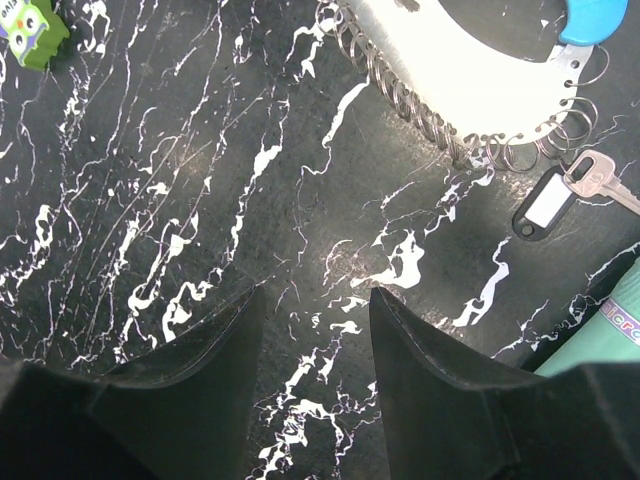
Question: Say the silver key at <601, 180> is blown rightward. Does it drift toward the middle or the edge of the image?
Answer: The edge

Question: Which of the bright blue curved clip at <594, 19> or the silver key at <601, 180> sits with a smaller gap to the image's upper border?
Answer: The bright blue curved clip

